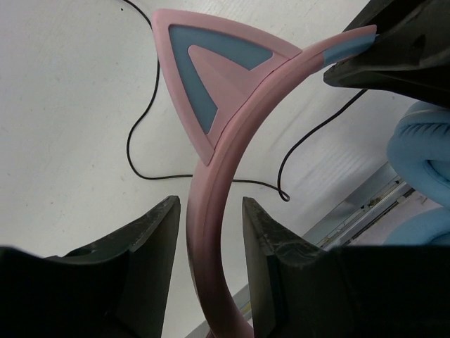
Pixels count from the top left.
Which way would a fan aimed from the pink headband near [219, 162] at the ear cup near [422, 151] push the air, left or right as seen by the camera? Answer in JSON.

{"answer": "right"}

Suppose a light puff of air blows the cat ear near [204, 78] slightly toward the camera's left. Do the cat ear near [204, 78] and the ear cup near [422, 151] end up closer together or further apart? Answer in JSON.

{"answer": "further apart"}

